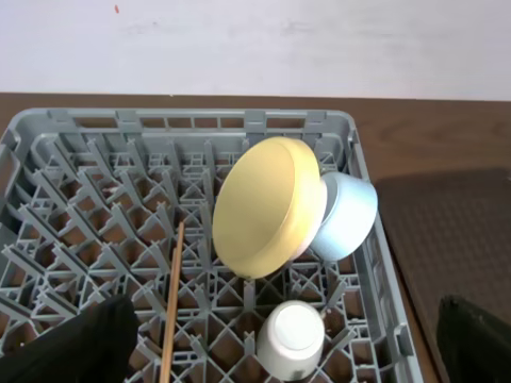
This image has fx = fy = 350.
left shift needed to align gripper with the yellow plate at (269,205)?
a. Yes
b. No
a
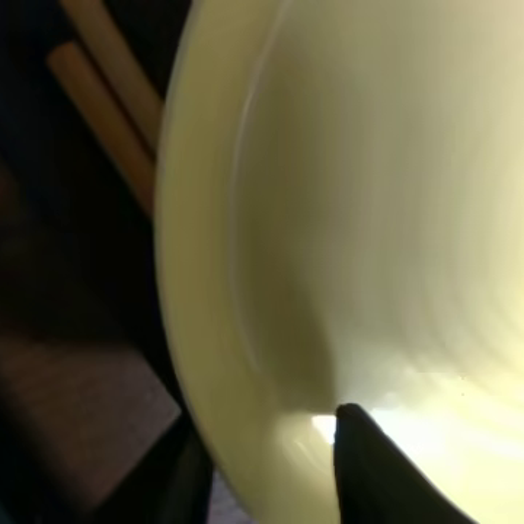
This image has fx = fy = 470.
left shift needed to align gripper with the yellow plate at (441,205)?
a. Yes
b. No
b
